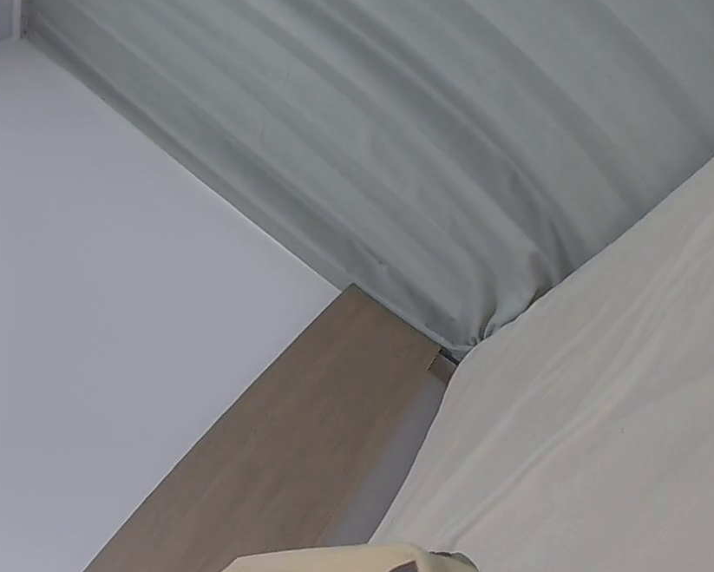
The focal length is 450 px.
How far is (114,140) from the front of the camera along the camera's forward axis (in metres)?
1.681

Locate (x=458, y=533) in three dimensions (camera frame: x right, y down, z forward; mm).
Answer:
(160, 409, 666)

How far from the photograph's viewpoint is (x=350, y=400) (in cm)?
130.5

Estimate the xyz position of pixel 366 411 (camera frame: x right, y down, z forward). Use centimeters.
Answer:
(2.3, 36.9, 129.7)

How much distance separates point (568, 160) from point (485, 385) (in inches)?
24.40

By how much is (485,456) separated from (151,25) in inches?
67.39

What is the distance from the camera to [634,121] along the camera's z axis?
2.983 ft

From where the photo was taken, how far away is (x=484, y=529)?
605 mm

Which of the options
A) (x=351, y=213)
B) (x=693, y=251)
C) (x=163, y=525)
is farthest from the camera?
(x=351, y=213)

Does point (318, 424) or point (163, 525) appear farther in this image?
point (318, 424)

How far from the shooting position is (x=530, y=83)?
99.4 centimetres

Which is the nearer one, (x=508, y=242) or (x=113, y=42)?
(x=508, y=242)

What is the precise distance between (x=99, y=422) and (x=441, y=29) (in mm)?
1301

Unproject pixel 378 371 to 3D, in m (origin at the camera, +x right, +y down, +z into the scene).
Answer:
(0.066, 0.267, 1.407)

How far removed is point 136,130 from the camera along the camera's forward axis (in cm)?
174.7

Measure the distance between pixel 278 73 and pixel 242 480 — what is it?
1.150m

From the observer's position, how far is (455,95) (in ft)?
3.652

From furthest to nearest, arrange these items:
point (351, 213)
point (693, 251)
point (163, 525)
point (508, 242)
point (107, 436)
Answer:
1. point (351, 213)
2. point (508, 242)
3. point (107, 436)
4. point (163, 525)
5. point (693, 251)

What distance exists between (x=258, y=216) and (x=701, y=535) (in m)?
1.576

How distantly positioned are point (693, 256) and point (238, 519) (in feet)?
3.628

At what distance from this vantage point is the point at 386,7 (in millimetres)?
1061

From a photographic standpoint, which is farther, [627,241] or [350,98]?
[350,98]

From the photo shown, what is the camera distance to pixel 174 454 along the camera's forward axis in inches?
42.91
